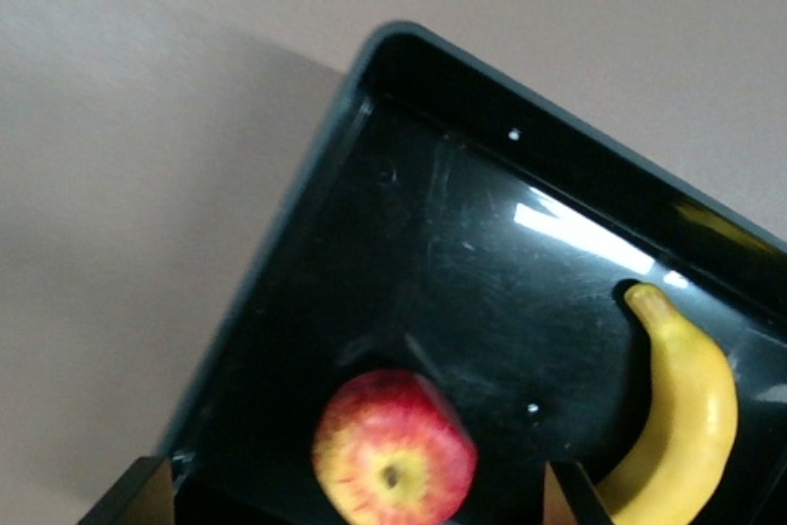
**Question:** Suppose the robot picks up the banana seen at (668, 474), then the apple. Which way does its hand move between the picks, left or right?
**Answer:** Left.

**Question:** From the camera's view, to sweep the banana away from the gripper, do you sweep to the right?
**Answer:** Yes.

